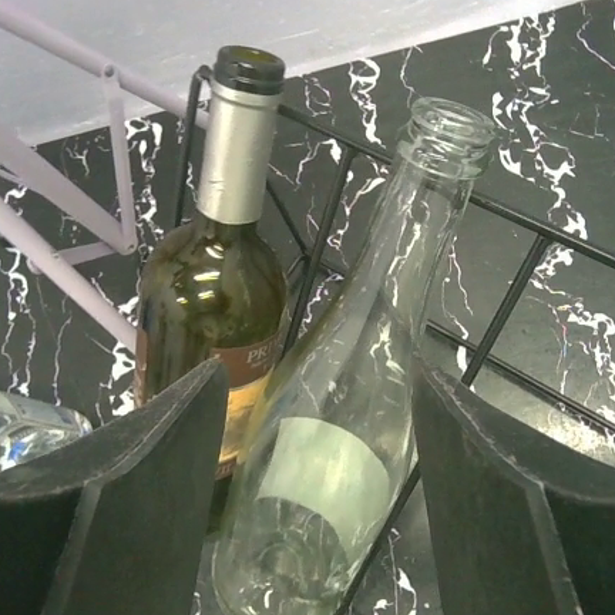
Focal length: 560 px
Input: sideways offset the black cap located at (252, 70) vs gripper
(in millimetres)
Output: left 26 mm
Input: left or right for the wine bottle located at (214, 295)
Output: left
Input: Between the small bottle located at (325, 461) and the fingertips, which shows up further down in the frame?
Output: the small bottle located at (325, 461)
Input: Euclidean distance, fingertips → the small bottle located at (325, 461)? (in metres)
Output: ~0.121 m
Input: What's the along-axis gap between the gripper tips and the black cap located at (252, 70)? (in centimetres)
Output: ~12.1 cm
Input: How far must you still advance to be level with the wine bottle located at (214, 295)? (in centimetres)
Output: ~8.3 cm
